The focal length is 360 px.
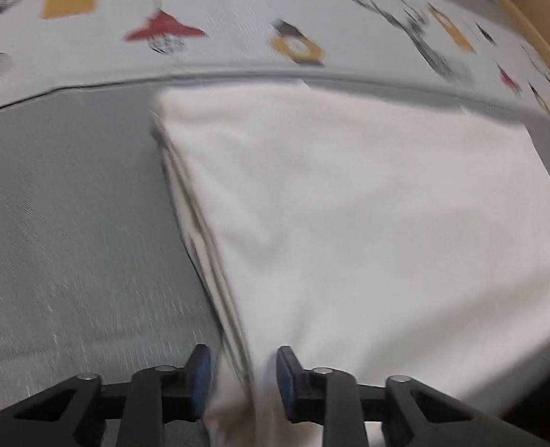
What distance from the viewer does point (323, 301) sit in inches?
7.56

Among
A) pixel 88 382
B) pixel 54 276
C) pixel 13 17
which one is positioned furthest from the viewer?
pixel 13 17

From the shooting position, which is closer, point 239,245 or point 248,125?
point 239,245

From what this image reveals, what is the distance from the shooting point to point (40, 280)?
0.18 m

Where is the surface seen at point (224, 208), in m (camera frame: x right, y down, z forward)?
(-0.028, -0.009, 0.199)

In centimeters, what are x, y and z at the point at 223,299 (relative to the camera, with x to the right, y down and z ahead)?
(-2.7, 4.0, 18.7)

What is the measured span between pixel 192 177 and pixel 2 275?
138 mm

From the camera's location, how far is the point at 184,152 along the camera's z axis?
0.21 metres

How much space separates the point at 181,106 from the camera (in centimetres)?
21.7

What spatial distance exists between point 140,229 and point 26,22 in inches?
11.20

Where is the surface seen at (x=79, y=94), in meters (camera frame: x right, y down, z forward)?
(-0.154, -0.110, 0.246)

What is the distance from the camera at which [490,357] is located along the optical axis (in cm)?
22.4

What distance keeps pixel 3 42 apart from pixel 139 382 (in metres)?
0.36

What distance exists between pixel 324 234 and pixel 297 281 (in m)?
0.03

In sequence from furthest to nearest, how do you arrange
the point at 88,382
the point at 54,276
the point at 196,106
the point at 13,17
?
the point at 13,17
the point at 196,106
the point at 54,276
the point at 88,382

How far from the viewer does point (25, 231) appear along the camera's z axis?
0.19 metres

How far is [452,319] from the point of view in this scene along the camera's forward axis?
8.44 inches

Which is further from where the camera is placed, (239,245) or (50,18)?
(50,18)

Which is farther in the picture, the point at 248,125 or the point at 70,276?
the point at 248,125

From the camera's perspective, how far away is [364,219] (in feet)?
0.72

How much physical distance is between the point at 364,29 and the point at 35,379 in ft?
1.66

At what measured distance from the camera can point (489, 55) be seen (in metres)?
0.57

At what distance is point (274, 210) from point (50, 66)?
24.0 cm
